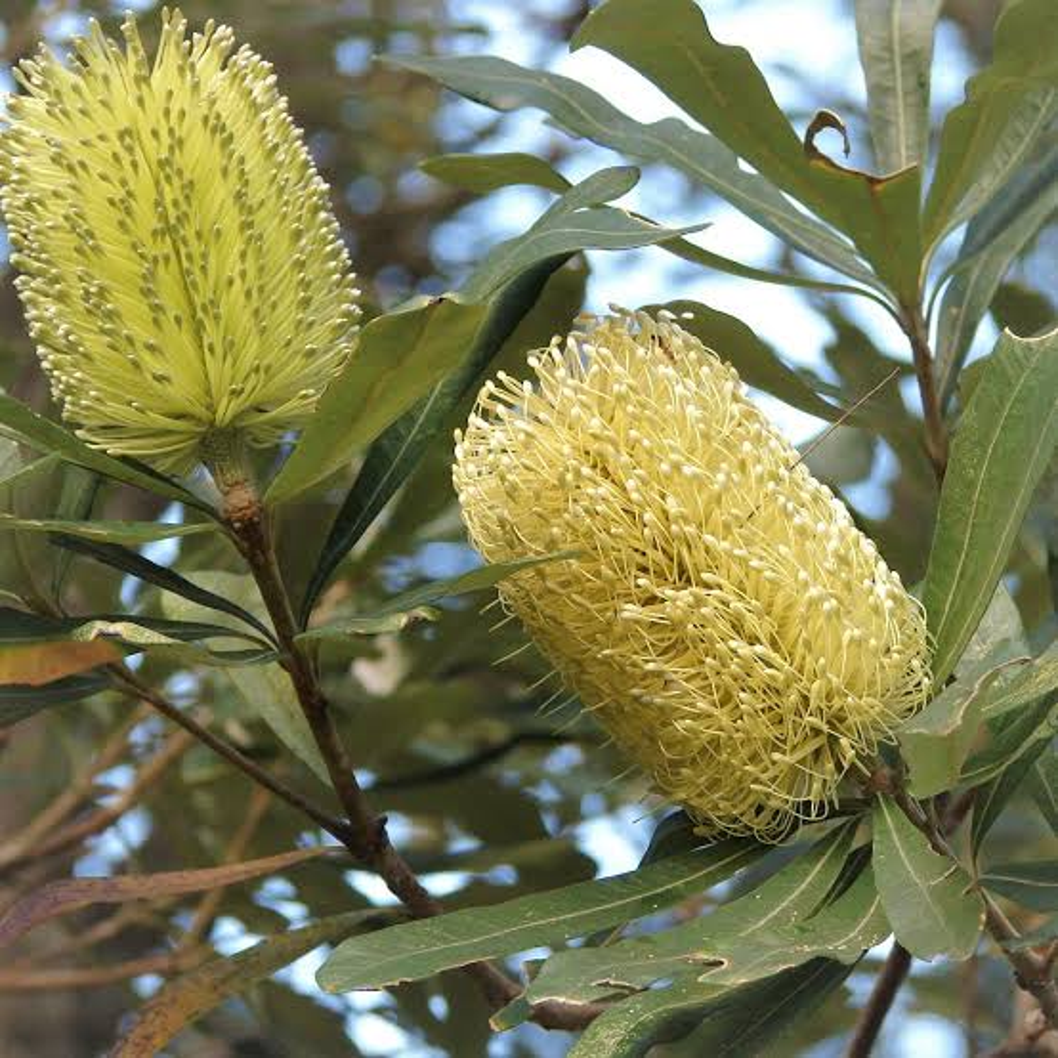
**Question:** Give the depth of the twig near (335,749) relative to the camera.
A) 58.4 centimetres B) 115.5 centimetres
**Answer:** A

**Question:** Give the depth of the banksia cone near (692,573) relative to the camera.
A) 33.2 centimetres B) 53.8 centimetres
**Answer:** B

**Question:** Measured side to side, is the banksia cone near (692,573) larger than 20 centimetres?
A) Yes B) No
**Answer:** B

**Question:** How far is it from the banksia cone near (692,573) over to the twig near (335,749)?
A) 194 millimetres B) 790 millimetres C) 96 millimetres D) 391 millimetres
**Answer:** C

